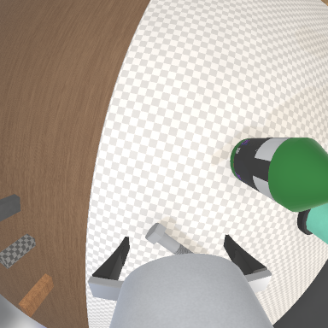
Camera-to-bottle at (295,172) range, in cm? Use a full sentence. The bottle at (295,172) appears at a camera distance of 9.8 centimetres.
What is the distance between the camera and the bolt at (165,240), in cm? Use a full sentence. In camera coordinates, the bolt at (165,240) has a depth of 22.7 centimetres.
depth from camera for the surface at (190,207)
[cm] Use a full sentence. The surface at (190,207) has a depth from the camera of 24.3 centimetres.
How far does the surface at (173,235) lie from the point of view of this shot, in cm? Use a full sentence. The estimated depth of the surface at (173,235) from the camera is 25.1 centimetres.
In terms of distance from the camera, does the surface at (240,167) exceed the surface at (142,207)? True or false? false
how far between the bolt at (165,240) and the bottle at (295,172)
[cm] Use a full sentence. Taking depth into account, the bolt at (165,240) and the bottle at (295,172) are 19.3 centimetres apart.
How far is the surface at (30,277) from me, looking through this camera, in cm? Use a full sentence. The range from the camera to the surface at (30,277) is 145.2 centimetres.
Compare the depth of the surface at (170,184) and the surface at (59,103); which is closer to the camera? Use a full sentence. Comparing how far the surface at (170,184) and the surface at (59,103) are from the camera, the nearer is the surface at (170,184).
